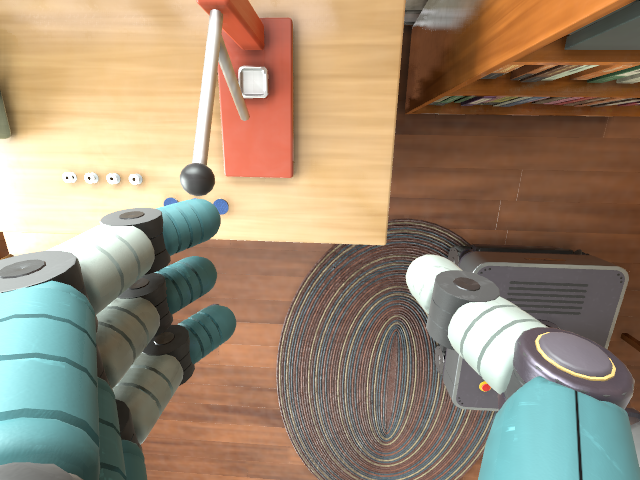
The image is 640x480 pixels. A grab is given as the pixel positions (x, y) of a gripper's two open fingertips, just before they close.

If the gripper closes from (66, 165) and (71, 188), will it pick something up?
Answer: Yes

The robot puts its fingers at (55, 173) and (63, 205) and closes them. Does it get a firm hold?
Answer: No

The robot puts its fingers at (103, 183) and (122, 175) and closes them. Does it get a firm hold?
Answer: Yes

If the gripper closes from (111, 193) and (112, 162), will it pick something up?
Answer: Yes

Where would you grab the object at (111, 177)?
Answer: [[109, 166], [116, 188]]

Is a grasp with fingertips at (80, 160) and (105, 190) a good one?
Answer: Yes

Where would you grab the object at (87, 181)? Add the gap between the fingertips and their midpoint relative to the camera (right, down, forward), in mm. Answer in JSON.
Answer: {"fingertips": [[88, 166], [95, 189]], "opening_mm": 46, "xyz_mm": [-451, -122, 628]}

